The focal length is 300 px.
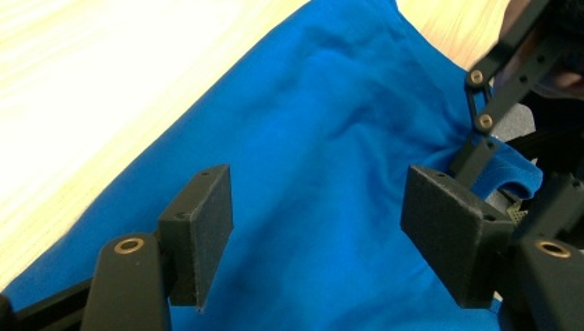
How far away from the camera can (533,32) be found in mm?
144

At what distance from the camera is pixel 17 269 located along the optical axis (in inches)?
4.86

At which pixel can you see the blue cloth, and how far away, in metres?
(324,159), 0.188 metres

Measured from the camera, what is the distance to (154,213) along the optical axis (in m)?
0.12

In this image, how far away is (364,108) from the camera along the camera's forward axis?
213 mm

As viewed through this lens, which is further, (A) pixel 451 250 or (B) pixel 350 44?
(B) pixel 350 44

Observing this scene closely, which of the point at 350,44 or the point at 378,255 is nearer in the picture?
the point at 378,255

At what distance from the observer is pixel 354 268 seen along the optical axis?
0.17m

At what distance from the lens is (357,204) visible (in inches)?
7.46

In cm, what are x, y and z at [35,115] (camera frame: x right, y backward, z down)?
(-12.4, -14.3, -2.4)

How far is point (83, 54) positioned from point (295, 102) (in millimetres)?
120

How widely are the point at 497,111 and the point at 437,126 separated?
0.286ft

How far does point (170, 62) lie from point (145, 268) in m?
0.15

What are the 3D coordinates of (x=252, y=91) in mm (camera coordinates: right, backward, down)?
(-23, -173, -43)

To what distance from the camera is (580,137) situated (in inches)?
42.07

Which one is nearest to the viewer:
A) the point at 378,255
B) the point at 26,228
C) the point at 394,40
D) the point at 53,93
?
the point at 26,228

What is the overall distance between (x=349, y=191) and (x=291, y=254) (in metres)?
0.06

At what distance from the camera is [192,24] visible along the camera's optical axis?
0.19 meters
